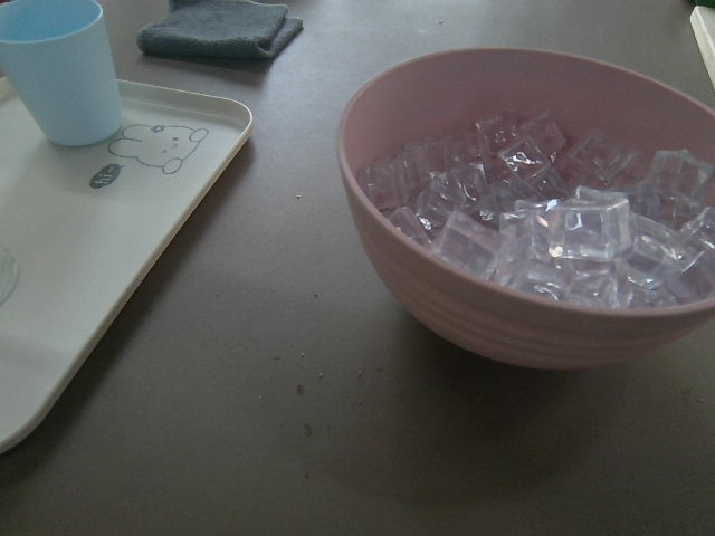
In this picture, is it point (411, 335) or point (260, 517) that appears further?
point (411, 335)

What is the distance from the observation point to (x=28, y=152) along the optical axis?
1.271ft

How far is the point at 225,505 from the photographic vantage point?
209mm

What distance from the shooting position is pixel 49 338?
0.264 meters

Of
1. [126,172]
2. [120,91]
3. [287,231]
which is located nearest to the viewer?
[287,231]

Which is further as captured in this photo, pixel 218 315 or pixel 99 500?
pixel 218 315

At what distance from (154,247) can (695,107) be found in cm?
29.5

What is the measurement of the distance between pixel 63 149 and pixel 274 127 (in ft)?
0.527

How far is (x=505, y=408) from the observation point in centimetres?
24.2

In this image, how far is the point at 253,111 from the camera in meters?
0.448

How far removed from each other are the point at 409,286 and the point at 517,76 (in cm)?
15.9

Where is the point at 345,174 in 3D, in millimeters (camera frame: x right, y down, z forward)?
(-5, -38, 202)

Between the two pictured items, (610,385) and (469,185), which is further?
(469,185)

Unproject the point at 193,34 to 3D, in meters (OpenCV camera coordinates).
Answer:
(-0.157, -0.227, 0.497)

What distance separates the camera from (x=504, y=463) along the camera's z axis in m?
0.223

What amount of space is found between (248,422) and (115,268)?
0.133 meters

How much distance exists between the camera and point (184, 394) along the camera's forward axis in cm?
24.6

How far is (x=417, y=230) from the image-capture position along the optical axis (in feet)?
0.842

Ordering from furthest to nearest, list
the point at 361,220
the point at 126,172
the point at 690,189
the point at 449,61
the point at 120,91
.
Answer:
the point at 120,91
the point at 126,172
the point at 449,61
the point at 690,189
the point at 361,220

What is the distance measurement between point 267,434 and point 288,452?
1.3cm

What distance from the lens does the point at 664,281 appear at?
21.0 cm

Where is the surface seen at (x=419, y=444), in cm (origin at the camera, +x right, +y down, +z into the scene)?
(2.7, 7.6, 22.8)

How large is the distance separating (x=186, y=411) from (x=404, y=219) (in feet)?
0.454
